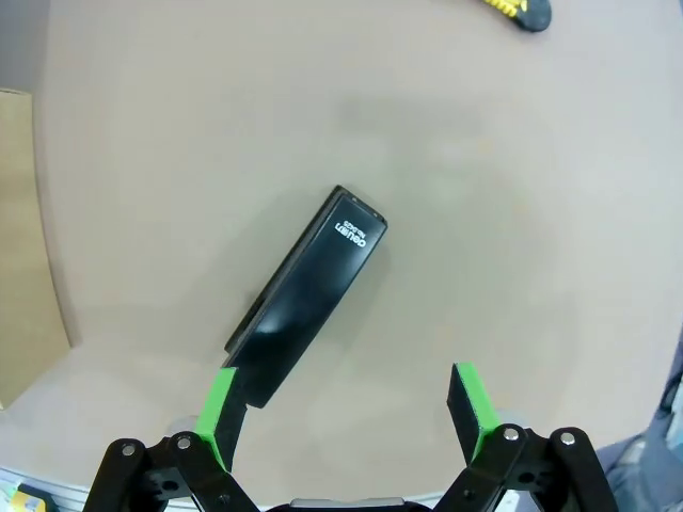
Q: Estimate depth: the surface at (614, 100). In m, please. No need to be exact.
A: Its depth is about 0.20 metres.
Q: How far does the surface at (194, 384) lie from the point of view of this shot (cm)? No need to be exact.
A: Close to 23 centimetres.
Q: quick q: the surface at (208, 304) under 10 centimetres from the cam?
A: No.
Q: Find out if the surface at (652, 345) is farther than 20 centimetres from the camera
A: Yes.
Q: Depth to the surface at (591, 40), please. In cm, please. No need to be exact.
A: 19 centimetres.
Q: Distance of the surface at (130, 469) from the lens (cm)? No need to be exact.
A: Around 8 centimetres.
